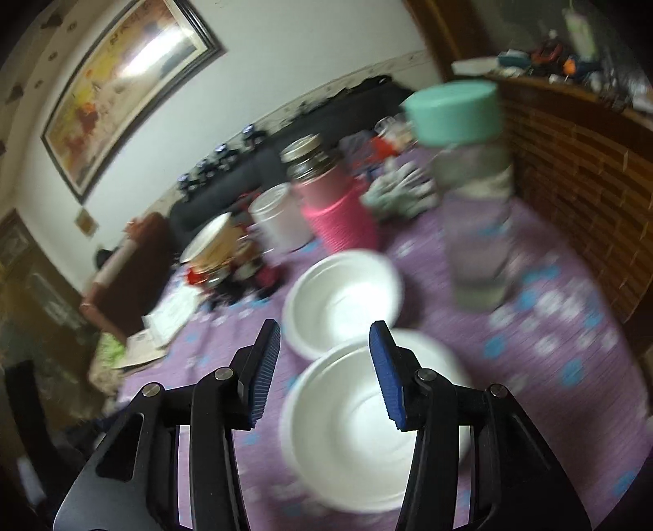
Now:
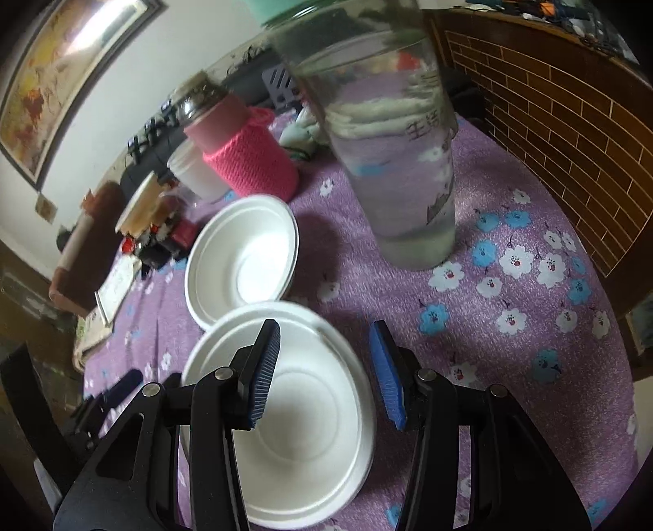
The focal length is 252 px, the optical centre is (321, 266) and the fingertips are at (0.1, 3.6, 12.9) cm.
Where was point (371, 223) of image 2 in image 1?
[453, 277]
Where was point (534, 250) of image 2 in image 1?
[561, 293]
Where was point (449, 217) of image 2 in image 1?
[504, 273]
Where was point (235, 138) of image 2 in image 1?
[342, 199]
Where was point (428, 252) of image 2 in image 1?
[490, 299]
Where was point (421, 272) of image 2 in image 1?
[484, 314]
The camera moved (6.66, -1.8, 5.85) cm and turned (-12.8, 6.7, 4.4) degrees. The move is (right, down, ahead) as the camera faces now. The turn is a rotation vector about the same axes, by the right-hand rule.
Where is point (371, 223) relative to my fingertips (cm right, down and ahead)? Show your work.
Same point in image 1: (453, 277)
Lens distortion: too large to triangulate
Depth ≈ 17.2 cm
Right of the camera = (x - centre x) × depth / focal length = (371 - 321) × 17.2 / 252 = 3.4 cm
Down from the camera = (y - centre y) × depth / focal length = (223 - 266) × 17.2 / 252 = -2.9 cm
Offset = (right, down, depth) - fingertips = (3.4, -2.9, 17.2) - (0.1, 3.6, 12.9) = (3.3, -6.5, 4.3) cm
Between the fingers? no
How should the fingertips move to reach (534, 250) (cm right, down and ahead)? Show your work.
Same point in image 1: (561, 293)
Lens distortion: too large to triangulate
Depth ≈ 13.9 cm
Right of the camera ≈ 16.0 cm
Down from the camera ≈ -1.2 cm
Offset = (right, down, depth) - fingertips = (16.0, -1.2, 13.9) - (0.1, 3.6, 12.9) = (15.9, -4.8, 1.0) cm
Between the fingers? no
